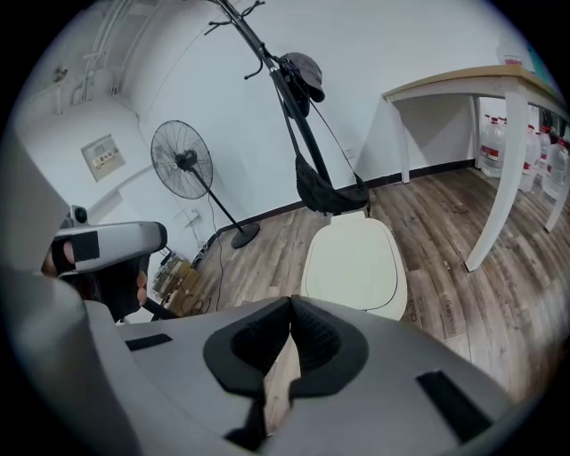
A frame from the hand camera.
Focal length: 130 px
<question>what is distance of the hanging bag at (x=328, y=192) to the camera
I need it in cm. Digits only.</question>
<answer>54.2</answer>
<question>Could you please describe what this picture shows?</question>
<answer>A tilted wide-angle view from a gripper shows a white-walled room with a standing fan, a coat rack holding a cap and a black bag, a pale stool-like object, and a table near some plastic bottles.</answer>
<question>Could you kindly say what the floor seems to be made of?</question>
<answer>Wood or wood-look planks</answer>
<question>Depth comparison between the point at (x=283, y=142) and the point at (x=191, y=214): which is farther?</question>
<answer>point at (x=191, y=214)</answer>
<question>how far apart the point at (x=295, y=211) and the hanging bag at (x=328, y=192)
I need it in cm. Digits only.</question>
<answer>103.5</answer>
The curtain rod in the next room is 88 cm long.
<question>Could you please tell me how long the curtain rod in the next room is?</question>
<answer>88 cm</answer>
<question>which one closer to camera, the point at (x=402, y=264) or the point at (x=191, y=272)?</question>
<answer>point at (x=402, y=264)</answer>
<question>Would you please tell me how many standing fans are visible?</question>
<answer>There is one standing fan.</answer>
